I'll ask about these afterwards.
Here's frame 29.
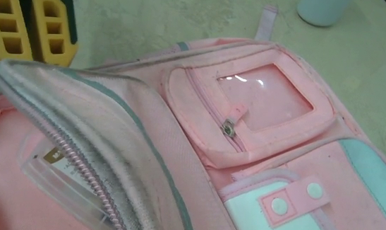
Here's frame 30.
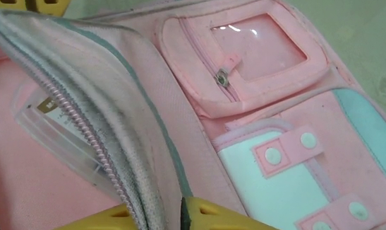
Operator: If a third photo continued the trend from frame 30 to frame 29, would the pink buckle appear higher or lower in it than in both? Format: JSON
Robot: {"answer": "lower"}
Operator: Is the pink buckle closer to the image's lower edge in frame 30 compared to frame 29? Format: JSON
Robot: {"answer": "no"}
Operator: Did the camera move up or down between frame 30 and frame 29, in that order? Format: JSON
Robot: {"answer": "up"}
